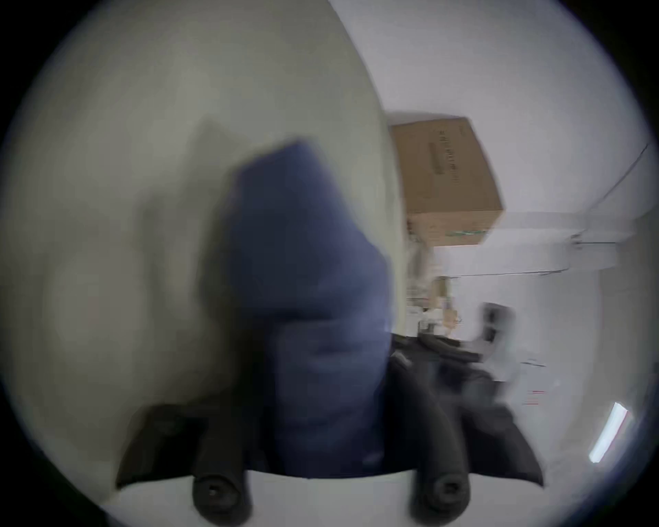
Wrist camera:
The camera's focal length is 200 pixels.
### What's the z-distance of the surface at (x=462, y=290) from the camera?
Approximately 2702 millimetres

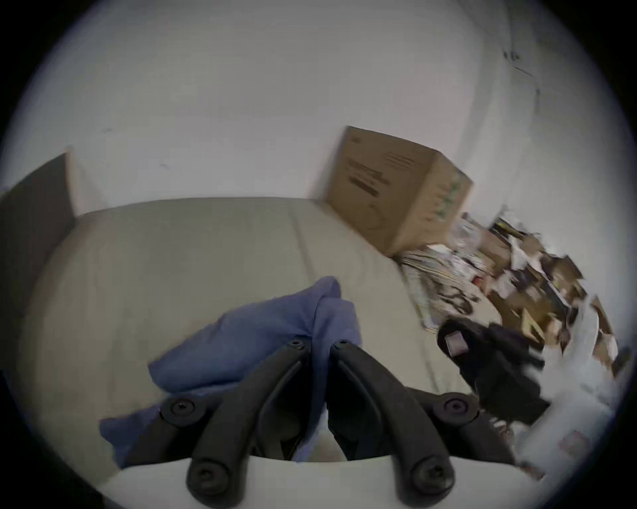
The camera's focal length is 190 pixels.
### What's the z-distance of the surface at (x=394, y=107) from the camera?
Approximately 907 millimetres

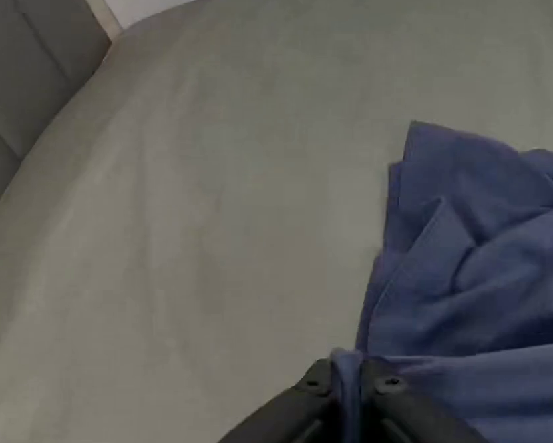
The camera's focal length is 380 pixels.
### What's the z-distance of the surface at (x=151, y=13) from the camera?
Approximately 631 millimetres

